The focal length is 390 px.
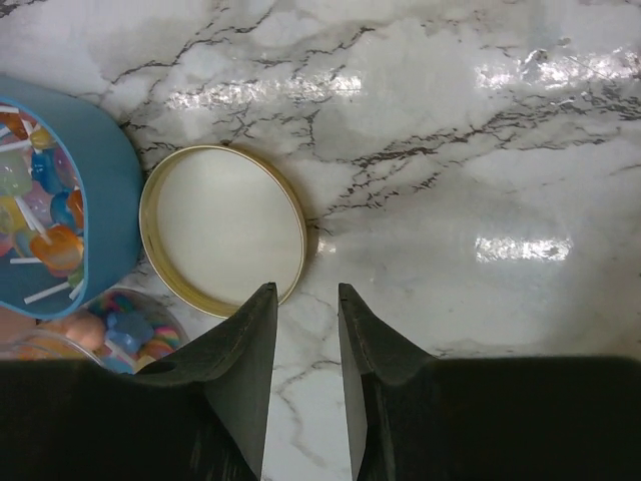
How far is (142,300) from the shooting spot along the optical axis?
22.1 cm

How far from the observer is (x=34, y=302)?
19.2 cm

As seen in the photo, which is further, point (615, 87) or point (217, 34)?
point (217, 34)

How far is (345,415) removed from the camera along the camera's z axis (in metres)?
0.215

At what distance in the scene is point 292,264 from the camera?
0.630 feet

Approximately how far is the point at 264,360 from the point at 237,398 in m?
0.036

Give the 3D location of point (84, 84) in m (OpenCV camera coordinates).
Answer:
(-0.116, -0.077, 0.189)

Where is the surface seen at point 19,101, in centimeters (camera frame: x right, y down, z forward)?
(-11.7, -5.4, 15.0)

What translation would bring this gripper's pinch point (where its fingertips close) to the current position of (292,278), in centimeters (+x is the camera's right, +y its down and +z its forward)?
(-0.9, -0.2, 4.5)

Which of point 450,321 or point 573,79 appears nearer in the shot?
point 573,79

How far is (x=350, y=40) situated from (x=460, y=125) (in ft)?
0.179

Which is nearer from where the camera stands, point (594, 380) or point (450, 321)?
point (594, 380)

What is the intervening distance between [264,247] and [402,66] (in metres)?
0.101

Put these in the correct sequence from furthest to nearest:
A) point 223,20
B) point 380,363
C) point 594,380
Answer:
point 223,20
point 380,363
point 594,380

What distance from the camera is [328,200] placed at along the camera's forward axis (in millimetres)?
177

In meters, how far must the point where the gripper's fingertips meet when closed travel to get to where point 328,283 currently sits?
0.042

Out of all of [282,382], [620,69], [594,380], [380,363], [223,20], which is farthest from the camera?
[282,382]

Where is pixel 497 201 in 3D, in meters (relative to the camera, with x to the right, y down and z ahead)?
(0.071, -0.017, 0.159)

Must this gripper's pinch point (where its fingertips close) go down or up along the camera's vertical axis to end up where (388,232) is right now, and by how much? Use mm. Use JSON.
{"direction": "up", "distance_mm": 24}

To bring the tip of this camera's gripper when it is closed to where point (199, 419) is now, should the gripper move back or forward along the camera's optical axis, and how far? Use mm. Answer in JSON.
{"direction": "back", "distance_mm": 95}

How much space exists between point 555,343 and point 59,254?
242 millimetres

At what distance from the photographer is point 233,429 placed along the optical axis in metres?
0.074

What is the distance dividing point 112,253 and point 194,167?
2.14 inches

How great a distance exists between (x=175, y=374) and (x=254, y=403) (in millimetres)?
33

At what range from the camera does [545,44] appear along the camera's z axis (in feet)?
0.451

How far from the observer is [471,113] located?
0.151m

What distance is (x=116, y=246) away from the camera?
0.595 ft
